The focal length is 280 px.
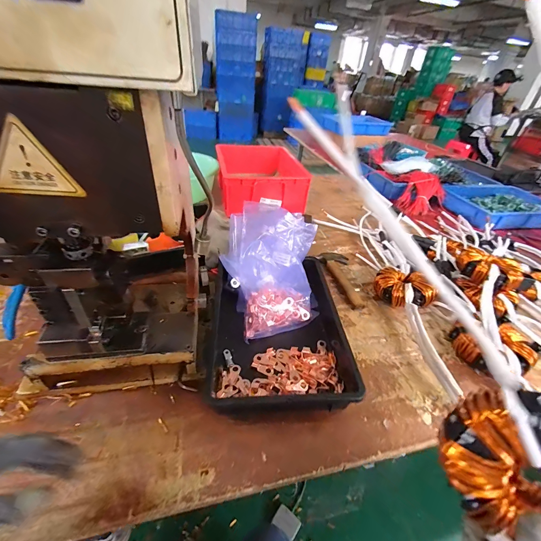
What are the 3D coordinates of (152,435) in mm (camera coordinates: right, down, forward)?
(-176, 245, 411)

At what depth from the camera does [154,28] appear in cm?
19.2

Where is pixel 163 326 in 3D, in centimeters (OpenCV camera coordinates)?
(-17.7, 9.3, 45.8)

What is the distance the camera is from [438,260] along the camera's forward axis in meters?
0.744

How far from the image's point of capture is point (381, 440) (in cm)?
42.8

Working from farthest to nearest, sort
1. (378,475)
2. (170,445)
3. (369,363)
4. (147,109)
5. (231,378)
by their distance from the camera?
1. (378,475)
2. (369,363)
3. (231,378)
4. (170,445)
5. (147,109)

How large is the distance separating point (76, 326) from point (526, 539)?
1.673ft

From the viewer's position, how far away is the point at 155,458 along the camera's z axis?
388 mm

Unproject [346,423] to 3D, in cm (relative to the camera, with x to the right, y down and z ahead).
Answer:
(12.2, 24.7, 44.7)

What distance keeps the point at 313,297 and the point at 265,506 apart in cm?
74.1

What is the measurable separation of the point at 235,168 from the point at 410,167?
84.4 centimetres

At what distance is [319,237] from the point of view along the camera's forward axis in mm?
881

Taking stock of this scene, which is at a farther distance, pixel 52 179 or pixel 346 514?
pixel 346 514

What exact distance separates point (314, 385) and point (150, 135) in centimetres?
43.8

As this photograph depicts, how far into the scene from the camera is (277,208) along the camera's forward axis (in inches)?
24.14

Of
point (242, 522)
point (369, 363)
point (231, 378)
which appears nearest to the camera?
point (231, 378)

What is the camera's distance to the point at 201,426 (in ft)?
1.407

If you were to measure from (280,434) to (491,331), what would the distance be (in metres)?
0.437

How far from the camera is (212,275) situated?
683 mm

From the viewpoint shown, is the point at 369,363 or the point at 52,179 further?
the point at 369,363

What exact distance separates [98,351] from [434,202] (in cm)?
122.5

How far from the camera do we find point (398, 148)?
151.6 cm

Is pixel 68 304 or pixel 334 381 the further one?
pixel 334 381
